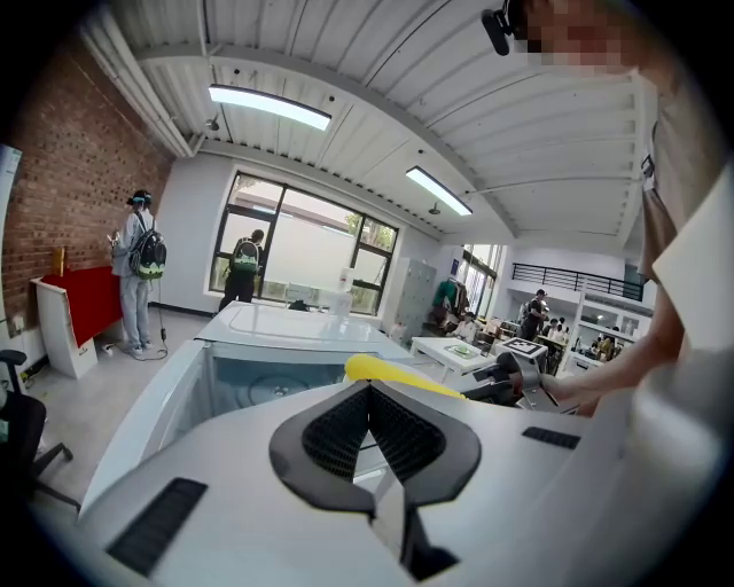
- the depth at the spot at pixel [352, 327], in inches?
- 21.3 inches.
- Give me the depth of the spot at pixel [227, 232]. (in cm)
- 249.7 centimeters.
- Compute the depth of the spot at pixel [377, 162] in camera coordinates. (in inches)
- 86.1 inches.
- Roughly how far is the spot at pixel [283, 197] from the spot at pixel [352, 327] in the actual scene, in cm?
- 334.2 centimeters.
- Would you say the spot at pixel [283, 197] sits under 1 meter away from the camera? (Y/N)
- N.
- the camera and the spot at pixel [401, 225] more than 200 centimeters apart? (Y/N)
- Y.
